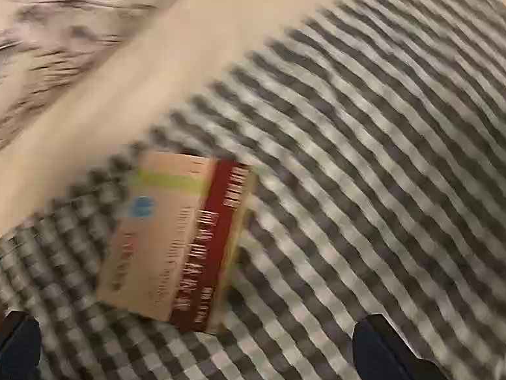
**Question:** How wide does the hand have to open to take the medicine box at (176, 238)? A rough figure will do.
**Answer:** About 3 in across.

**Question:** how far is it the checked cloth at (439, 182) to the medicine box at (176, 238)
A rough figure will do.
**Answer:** Straight line: 7 in.

